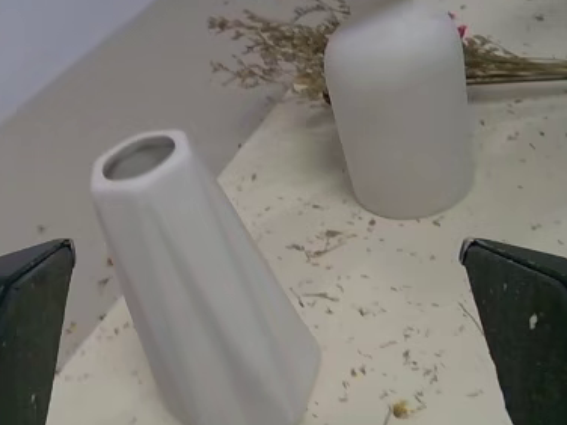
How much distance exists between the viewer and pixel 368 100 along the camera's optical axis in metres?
0.325

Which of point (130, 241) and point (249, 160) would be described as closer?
point (130, 241)

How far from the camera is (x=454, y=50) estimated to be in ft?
1.071

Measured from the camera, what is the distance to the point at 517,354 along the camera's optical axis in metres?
0.092

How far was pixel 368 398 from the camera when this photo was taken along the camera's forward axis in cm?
27.9

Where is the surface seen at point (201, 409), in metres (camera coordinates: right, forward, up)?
(-0.035, 0.249, -0.084)

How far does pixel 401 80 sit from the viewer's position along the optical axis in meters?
0.315

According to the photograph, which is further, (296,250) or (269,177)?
(269,177)

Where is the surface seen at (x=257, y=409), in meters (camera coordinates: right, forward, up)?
(-0.012, 0.253, -0.084)

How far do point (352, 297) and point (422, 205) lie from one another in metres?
0.073

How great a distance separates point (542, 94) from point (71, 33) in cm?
61.4

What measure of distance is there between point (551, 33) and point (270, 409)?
409 millimetres

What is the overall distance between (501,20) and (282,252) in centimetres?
33.1

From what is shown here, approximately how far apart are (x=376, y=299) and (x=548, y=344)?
0.805ft

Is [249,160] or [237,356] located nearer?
[237,356]

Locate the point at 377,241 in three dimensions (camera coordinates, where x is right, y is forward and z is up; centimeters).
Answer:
(5.4, 36.2, -1.8)

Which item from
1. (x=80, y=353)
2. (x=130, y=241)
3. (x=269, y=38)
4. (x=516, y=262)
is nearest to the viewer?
(x=516, y=262)

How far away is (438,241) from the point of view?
0.349 meters

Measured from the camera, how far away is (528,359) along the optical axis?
3.53 inches

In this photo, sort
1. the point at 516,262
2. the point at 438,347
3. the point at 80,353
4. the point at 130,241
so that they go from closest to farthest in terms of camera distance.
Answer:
the point at 516,262, the point at 130,241, the point at 438,347, the point at 80,353

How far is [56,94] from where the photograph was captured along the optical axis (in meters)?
0.738

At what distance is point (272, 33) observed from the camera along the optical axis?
1.460ft

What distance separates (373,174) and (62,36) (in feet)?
1.953
